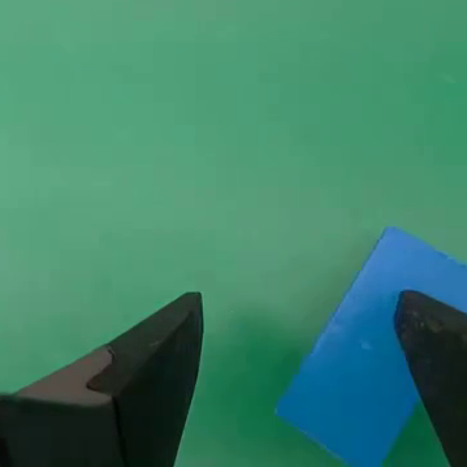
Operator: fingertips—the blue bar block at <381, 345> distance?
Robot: 2.3 centimeters
